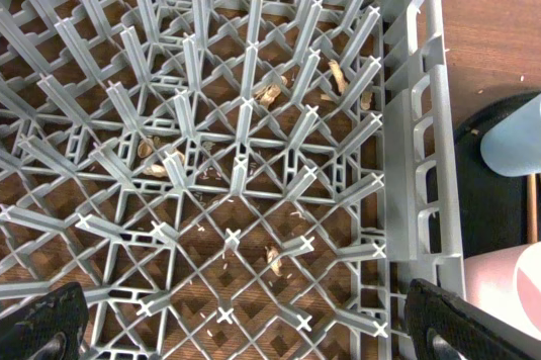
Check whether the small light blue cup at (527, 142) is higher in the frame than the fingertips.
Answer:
Yes.
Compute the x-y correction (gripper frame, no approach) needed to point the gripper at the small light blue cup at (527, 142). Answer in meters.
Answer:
Move 0.260 m right and 0.027 m down.
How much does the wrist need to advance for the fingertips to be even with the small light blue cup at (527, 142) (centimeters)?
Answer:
Approximately 21.9 cm.
